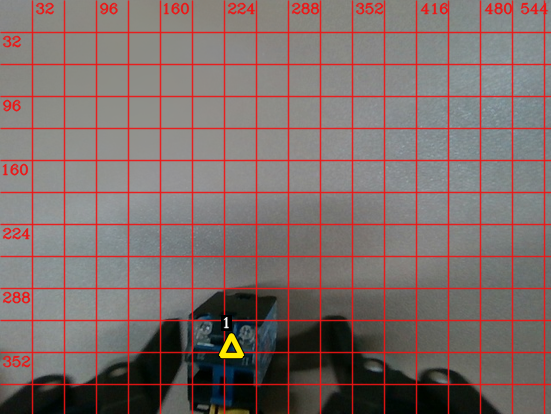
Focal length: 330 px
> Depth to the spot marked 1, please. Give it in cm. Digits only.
12.5
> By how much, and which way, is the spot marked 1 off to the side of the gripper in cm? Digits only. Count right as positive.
-0.7
